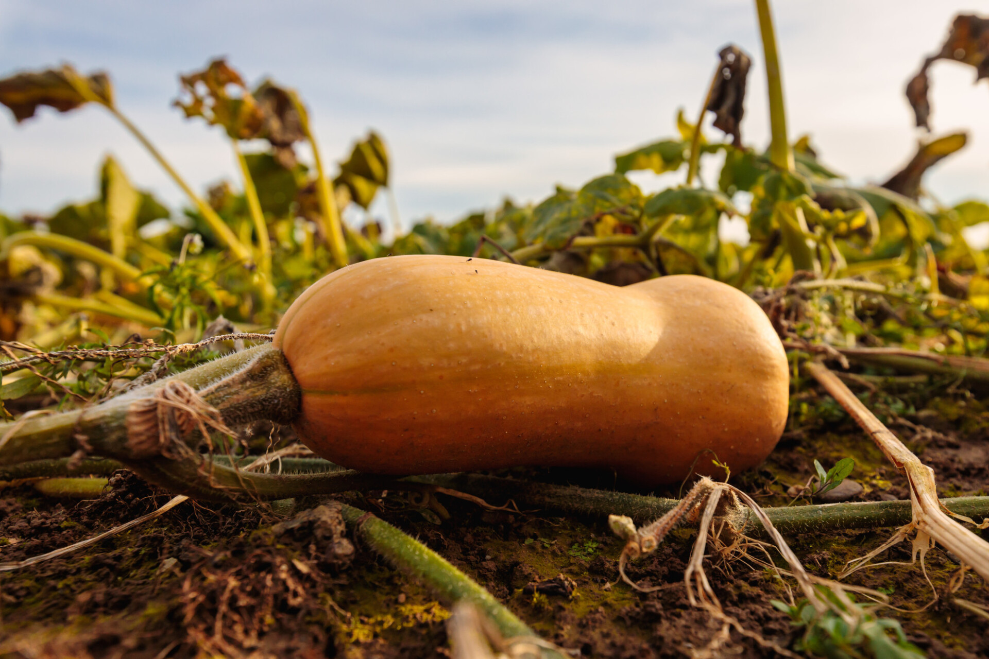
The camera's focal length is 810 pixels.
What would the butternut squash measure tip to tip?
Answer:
243 millimeters
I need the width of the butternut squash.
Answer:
89 millimeters
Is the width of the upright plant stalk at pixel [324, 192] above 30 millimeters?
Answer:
no
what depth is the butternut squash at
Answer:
373 millimeters
